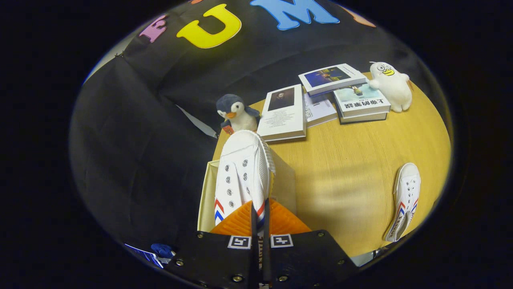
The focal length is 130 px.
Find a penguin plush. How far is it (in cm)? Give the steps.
Location: (243, 117)
Edge pixels: (217, 112), (259, 112)
Size in the image = 259 - 217 = 42 px
Real size: about 15.5 cm
Depth = focal length * real size / size in the image = 130 * 15.5 / 42 = 48.0 cm
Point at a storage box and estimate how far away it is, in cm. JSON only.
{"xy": [283, 188], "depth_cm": 26.5}
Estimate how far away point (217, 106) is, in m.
0.43
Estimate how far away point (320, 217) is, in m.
0.27
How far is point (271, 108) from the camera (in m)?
0.48
